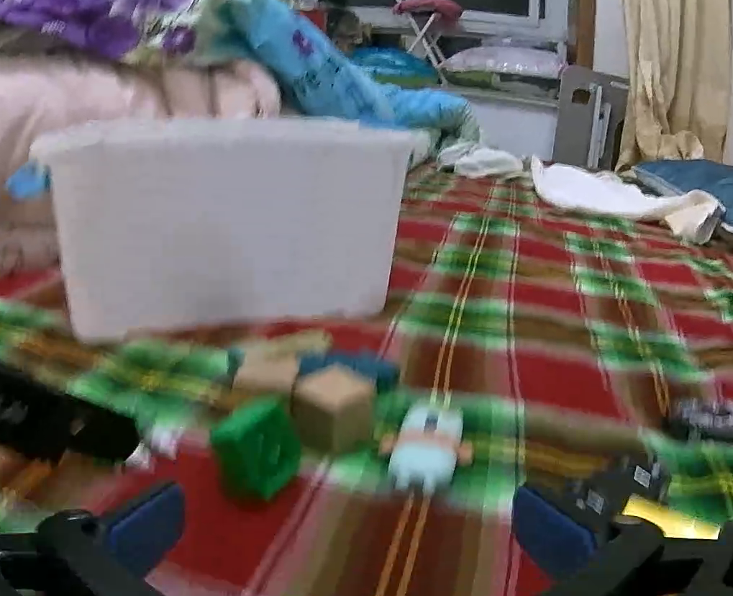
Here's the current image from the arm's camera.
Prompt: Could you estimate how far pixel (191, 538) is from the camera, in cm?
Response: 18.4 centimeters or so.

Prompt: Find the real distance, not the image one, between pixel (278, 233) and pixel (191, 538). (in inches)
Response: Approximately 8.8 inches.

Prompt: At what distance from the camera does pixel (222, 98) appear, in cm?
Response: Maybe 55.6 centimeters.

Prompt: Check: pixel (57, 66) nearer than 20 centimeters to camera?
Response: no

